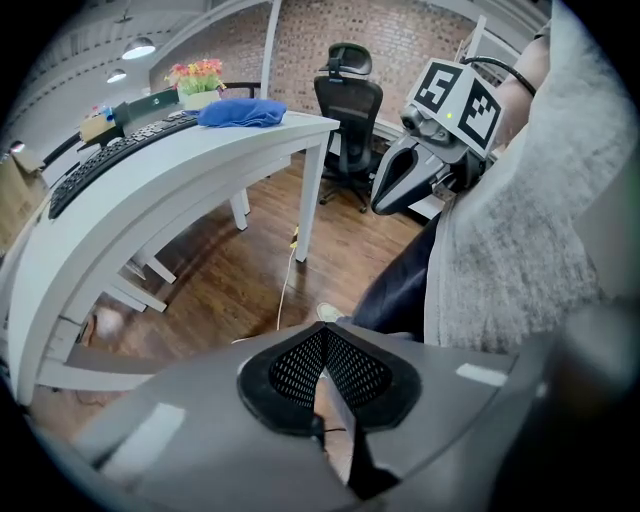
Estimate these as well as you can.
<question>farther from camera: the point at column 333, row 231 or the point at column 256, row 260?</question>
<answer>The point at column 333, row 231.</answer>
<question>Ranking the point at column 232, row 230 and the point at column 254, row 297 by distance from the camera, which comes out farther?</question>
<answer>The point at column 232, row 230.</answer>
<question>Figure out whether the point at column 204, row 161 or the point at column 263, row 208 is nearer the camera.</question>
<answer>The point at column 204, row 161.</answer>
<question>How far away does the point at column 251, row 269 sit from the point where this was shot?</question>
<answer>83.0 cm.</answer>
